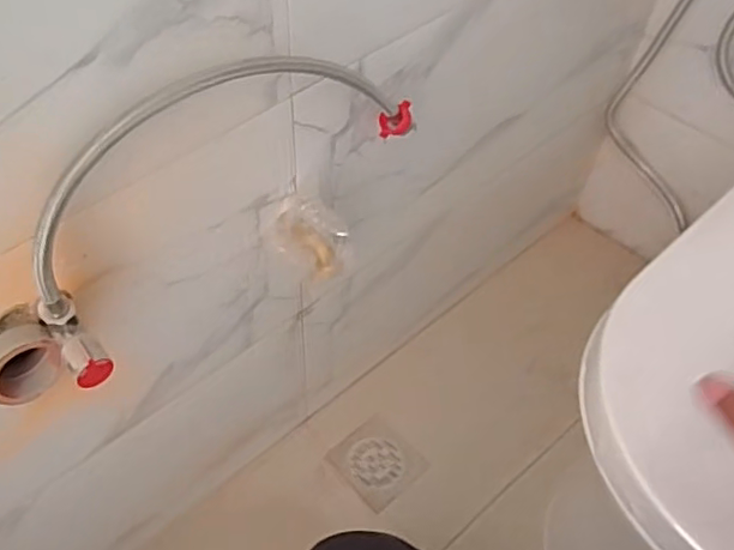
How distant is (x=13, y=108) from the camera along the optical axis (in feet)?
1.261

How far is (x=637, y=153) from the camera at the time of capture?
114.1cm

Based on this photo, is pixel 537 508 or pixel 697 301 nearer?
pixel 697 301

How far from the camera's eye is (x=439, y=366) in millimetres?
1081

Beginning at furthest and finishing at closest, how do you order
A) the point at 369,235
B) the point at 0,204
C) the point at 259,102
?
the point at 369,235 → the point at 259,102 → the point at 0,204

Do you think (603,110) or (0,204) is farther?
(603,110)

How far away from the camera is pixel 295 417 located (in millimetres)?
991

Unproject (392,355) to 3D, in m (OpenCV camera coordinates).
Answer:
(0.036, 0.122, 1.080)

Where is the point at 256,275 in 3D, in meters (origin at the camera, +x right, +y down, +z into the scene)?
(-0.112, 0.000, 0.682)

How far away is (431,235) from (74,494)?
536mm

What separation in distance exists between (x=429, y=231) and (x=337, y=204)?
260 millimetres

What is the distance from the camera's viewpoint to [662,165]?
3.710 feet

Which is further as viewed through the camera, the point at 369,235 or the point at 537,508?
the point at 537,508

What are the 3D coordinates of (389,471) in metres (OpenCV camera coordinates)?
(0.026, 0.269, 0.976)

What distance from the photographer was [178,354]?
67.2 centimetres

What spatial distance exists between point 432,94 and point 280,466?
22.42 inches

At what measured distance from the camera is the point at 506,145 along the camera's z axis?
3.111ft

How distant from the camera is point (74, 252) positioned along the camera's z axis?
0.480 metres

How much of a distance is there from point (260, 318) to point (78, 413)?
0.694 ft

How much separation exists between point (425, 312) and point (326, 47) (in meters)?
0.598

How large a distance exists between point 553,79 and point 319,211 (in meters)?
0.462

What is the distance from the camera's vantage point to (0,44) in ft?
1.166

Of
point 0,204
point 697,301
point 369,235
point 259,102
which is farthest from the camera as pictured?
point 369,235
